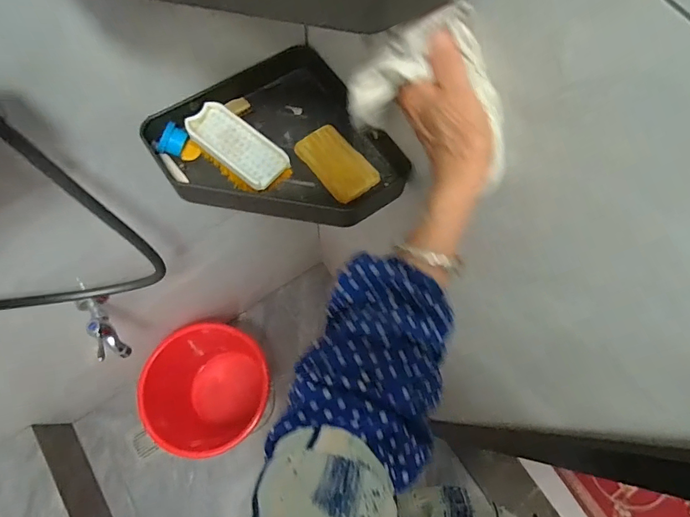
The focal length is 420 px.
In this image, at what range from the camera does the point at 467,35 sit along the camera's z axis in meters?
0.304

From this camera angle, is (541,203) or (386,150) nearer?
(541,203)

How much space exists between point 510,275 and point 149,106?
1.521ft

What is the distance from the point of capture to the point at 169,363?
1.090 m

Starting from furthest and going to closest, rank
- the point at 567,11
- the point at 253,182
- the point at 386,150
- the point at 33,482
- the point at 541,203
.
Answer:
the point at 33,482
the point at 386,150
the point at 253,182
the point at 541,203
the point at 567,11

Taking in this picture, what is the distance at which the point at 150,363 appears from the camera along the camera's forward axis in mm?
1007

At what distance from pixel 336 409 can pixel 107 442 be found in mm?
1191

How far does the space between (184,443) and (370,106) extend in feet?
3.496

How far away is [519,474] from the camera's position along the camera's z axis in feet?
3.789

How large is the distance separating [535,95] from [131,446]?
1.339 m

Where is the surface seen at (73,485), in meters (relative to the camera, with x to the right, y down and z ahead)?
(-0.692, 0.580, 1.073)

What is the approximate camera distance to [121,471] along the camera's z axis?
1.178 m

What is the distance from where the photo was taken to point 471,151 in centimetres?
31.0

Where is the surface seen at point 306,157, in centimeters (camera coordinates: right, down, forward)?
(-4.8, -12.6, 52.4)

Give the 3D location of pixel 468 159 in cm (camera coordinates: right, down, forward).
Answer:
(9.1, -7.3, 31.0)

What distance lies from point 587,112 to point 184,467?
1.307 meters

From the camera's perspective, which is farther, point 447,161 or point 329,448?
point 447,161

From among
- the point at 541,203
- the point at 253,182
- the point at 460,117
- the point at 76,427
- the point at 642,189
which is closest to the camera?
the point at 642,189

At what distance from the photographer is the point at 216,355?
1.244 meters

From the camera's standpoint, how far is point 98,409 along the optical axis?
3.886 ft

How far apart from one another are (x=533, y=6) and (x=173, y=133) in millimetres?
418

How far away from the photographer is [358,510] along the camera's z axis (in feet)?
0.692

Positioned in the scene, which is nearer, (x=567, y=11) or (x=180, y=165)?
(x=567, y=11)
